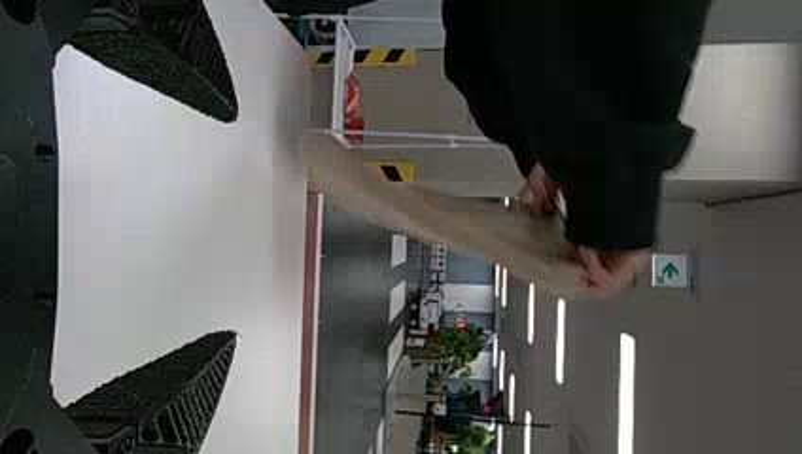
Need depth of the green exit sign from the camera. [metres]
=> Around 2.82 m.
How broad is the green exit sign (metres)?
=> 0.24 m
